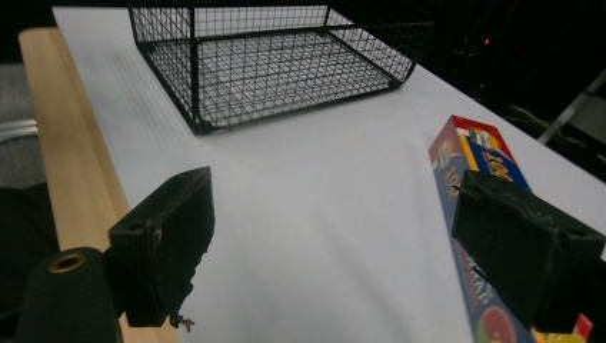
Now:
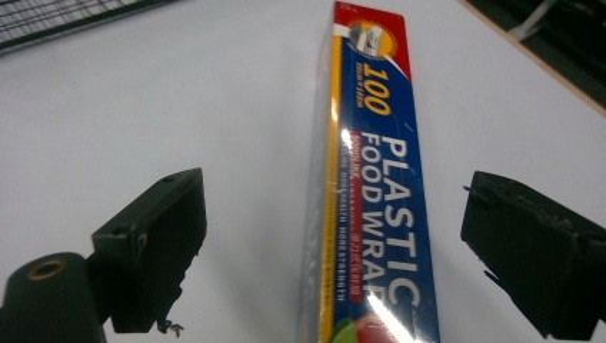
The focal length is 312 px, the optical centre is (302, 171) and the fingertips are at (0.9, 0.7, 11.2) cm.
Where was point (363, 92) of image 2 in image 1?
[492, 168]
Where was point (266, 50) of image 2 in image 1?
[393, 143]
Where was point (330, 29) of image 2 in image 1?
[453, 131]
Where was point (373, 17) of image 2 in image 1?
[479, 126]
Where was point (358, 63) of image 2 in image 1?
[482, 152]
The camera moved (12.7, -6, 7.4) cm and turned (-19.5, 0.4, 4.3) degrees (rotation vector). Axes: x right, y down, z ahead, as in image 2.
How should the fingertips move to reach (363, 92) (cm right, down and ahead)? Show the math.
Same point in image 1: (492, 168)
Lens distortion: small
With the camera's turn undone = (492, 168) rotated by (19.5, -0.4, -4.3) degrees = (498, 42)
Shift in x = 498 − 363 = 135 px
Pixels from centre = 498 − 302 = 196 px
Depth = (focal length × move right − pixels from centre × move ahead) ÷ shift = (312 × 12.7 − 196 × 7.4) ÷ 135 = (3962.4 − 1450.4) ÷ 135 = 2512 ÷ 135 = 18.6 cm
Right of the camera = (x − centre x) × depth ÷ focal length = (363 − 302) × 18.6 ÷ 312 = 3.6 cm
Down from the camera = (y − centre y) × depth ÷ focal length = (92 − 171) × 18.6 ÷ 312 = -4.7 cm
Offset = (right, down, depth) − fingertips = (3.6, -4.7, 18.6) − (0.9, 0.7, 11.2) = (2.7, -5.4, 7.4) cm
If I closed now, would that point be between the fingertips? no
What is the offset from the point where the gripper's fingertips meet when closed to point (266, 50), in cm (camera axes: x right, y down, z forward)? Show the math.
Same point in image 1: (393, 143)
Lens distortion: small
With the camera's turn undone = (393, 143) rotated by (19.5, -0.4, -4.3) degrees = (393, 21)
Shift in x = 393 − 266 = 127 px
Pixels from centre = 393 − 302 = 91 px
Depth = (focal length × move right − pixels from centre × move ahead) ÷ shift = (312 × 12.7 − 91 × 7.4) ÷ 127 = (3962.4 − 673.4) ÷ 127 = 3289 ÷ 127 = 25.9 cm
Right of the camera = (x − centre x) × depth ÷ focal length = (266 − 302) × 25.9 ÷ 312 = -3.0 cm
Down from the camera = (y − centre y) × depth ÷ focal length = (50 − 171) × 25.9 ÷ 312 = -10.0 cm
Offset = (right, down, depth) − fingertips = (-3.0, -10.0, 25.9) − (0.9, 0.7, 11.2) = (-3.9, -10.7, 14.7) cm
If I closed now, would that point be between the fingertips? no
